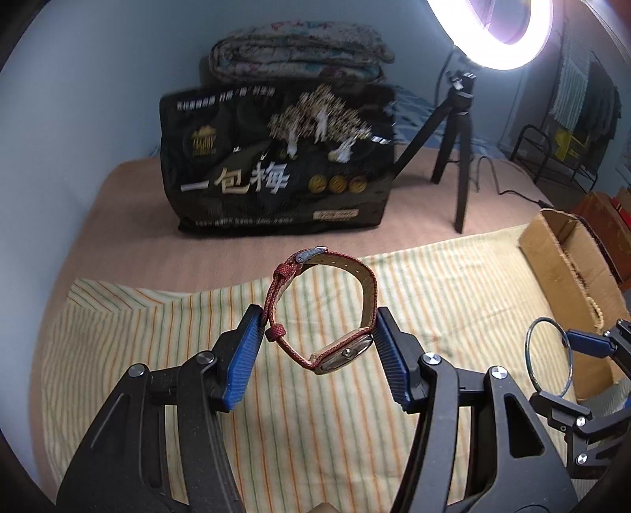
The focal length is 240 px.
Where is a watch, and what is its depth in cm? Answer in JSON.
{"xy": [347, 348], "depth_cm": 9.7}
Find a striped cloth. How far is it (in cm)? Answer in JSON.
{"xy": [305, 439], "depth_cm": 12.6}
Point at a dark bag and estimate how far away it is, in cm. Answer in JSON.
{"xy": [233, 178], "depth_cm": 22.0}
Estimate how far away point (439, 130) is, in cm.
58.8
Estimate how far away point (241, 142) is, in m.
0.204
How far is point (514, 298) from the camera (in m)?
0.201
